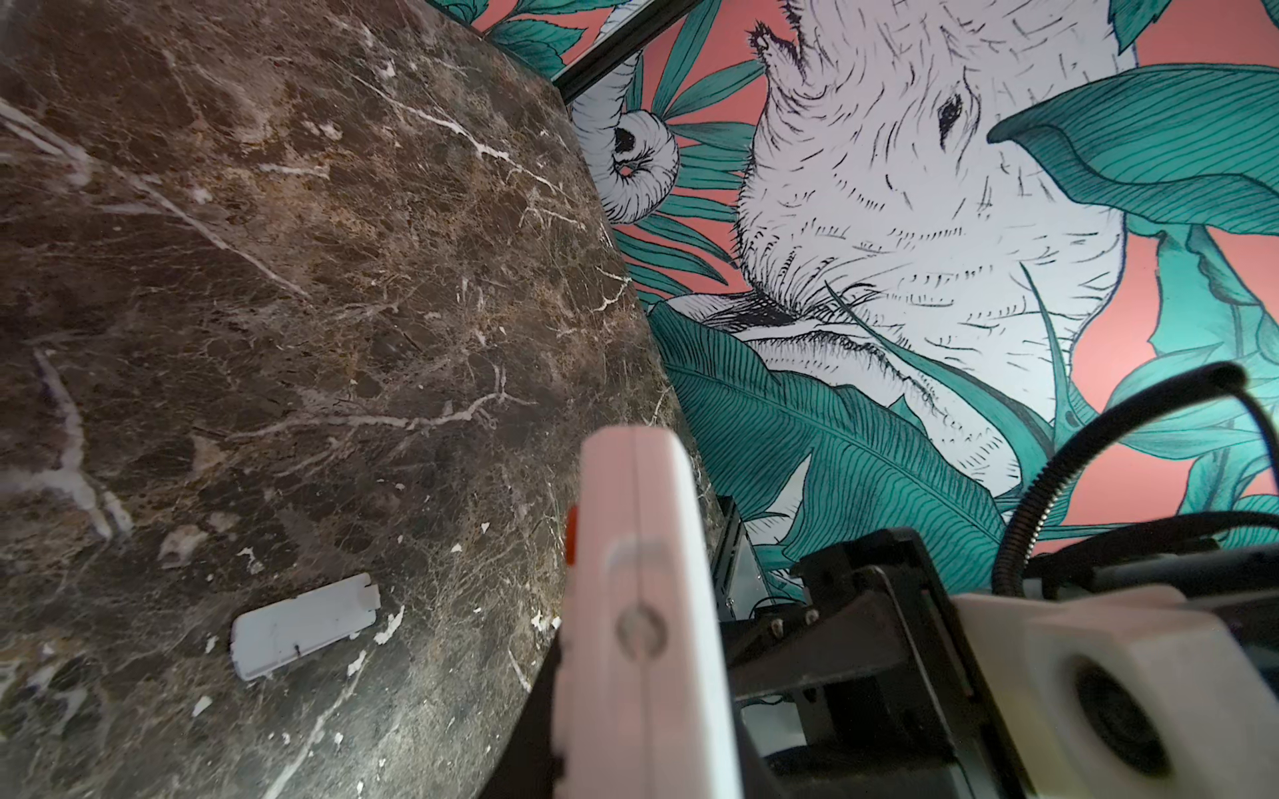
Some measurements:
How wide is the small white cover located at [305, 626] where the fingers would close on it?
2.5 cm.
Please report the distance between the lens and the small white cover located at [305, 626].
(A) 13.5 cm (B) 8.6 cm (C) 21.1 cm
C
